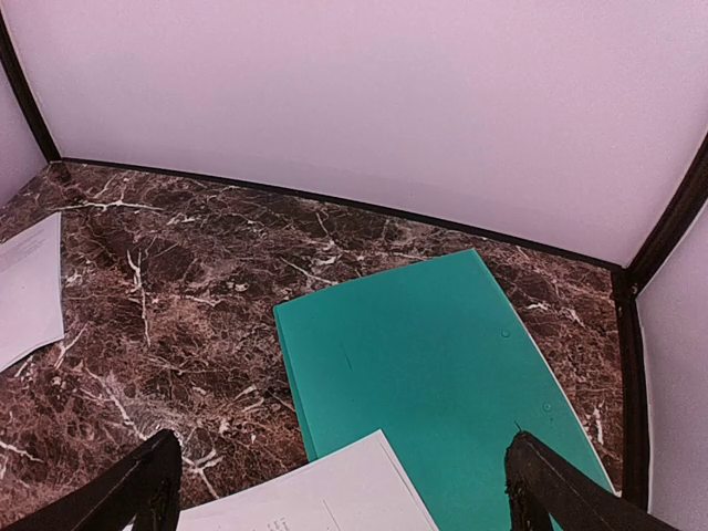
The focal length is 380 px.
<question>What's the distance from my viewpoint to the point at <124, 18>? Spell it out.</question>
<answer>Four hundred nine millimetres.</answer>
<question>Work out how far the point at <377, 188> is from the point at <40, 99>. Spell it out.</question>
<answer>Seven hundred seventy-two millimetres.</answer>
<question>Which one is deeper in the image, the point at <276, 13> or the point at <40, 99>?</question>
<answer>The point at <40, 99>.</answer>
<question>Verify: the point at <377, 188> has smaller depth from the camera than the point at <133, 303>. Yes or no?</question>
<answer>No.</answer>
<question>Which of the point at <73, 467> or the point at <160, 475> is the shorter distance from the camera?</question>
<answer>The point at <160, 475>.</answer>
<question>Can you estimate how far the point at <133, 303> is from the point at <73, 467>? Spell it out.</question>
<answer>Two hundred nine millimetres.</answer>
